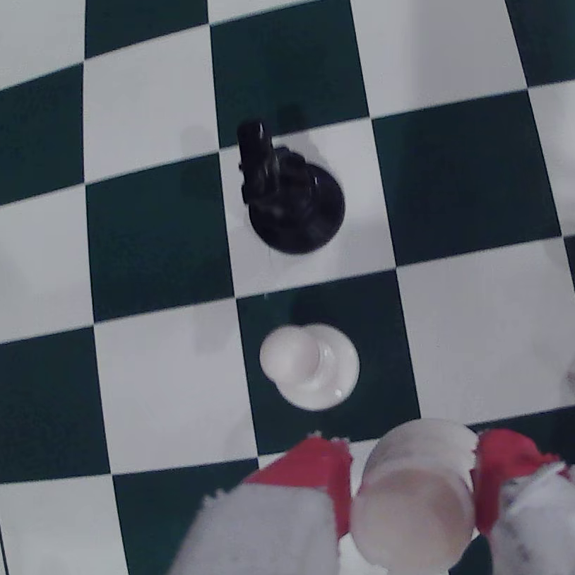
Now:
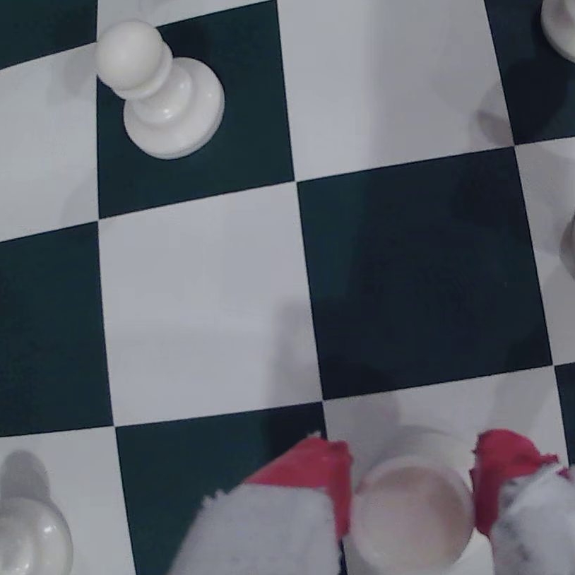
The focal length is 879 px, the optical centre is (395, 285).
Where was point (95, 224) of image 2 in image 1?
[255, 462]
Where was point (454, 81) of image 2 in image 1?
[548, 346]
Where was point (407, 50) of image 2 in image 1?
[509, 318]
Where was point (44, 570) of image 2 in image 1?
out of view
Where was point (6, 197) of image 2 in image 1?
[169, 432]
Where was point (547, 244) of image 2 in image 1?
out of view
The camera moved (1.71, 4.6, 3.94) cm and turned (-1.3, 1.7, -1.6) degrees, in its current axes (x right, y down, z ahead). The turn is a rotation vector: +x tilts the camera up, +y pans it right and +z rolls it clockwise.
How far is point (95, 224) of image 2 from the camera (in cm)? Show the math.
Match in image 1: (255, 462)
Lens distortion: too large to triangulate
Depth ≈ 15.3 cm
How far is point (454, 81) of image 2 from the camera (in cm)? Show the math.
Match in image 1: (548, 346)
Lens distortion: too large to triangulate
Depth ≈ 15.1 cm
